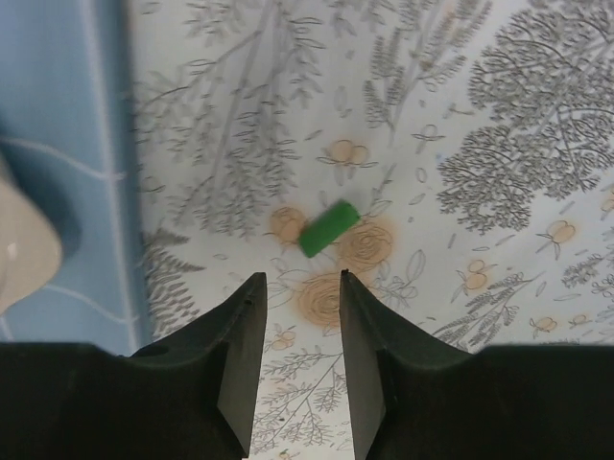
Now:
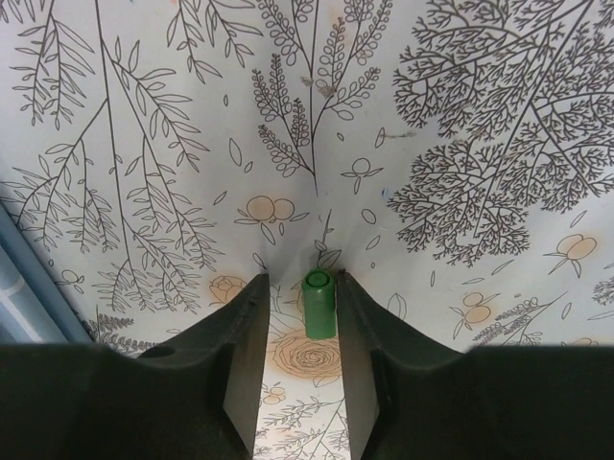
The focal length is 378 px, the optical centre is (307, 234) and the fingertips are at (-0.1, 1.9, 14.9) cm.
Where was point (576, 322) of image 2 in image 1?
[545, 301]
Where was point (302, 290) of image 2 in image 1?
[348, 234]
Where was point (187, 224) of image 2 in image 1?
[277, 153]
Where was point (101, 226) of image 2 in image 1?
[203, 140]
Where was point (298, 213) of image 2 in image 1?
[369, 161]
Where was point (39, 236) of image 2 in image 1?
[142, 139]
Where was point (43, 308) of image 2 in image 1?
[129, 204]
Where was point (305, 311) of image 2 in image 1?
[342, 256]
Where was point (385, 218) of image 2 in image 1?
[432, 179]
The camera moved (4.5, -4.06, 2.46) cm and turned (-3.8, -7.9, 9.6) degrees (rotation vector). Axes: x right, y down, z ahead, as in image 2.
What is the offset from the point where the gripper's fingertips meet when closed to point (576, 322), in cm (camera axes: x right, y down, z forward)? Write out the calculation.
In image 1: (545, 301)
Lens distortion: small
Without the rotation = (545, 301) rotated by (3.8, 7.9, -9.6) degrees = (630, 232)
Parallax in y = 232 - 322 = -90 px
Pixels from centre = 232 - 234 = -2 px
Depth = (focal length × move down - pixels from centre × move ahead) / parallax = (378 × (-4.06) - (-2) × 2.46) / (-90) = (-1534.68 - (-4.92)) / (-90) = -1529.76 / (-90) = 17.0 cm
Right of the camera ≈ 12.3 cm
Down from the camera ≈ 4.0 cm
From the fingertips = (right, down, depth) - fingertips = (12.3, 4.0, 17.0) - (-0.1, 1.9, 14.9) = (12.4, 2.1, 2.1) cm
If I closed now, would that point be between the fingertips? no
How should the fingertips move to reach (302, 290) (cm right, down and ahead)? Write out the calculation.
In image 1: (348, 234)
Lens distortion: small
Without the rotation = (348, 234) rotated by (3.8, 7.9, -9.6) degrees = (399, 197)
Parallax in x = 399 - 302 = 97 px
Pixels from centre = 399 - 307 = 92 px
Depth = (focal length × move right - pixels from centre × move ahead) / parallax = (378 × 4.5 - 92 × 2.46) / 97 = (1701 - 226.32) / 97 = 1474.68 / 97 = 15.2 cm
Right of the camera = (x - centre x) × depth / focal length = (302 - 307) × 15.2 / 378 = -0.2 cm
Down from the camera = (y - centre y) × depth / focal length = (290 - 234) × 15.2 / 378 = 2.3 cm
From the fingertips = (right, down, depth) - fingertips = (-0.2, 2.3, 15.2) - (-0.1, 1.9, 14.9) = (-0.1, 0.4, 0.3) cm
If I closed now, would that point be between the fingertips? yes
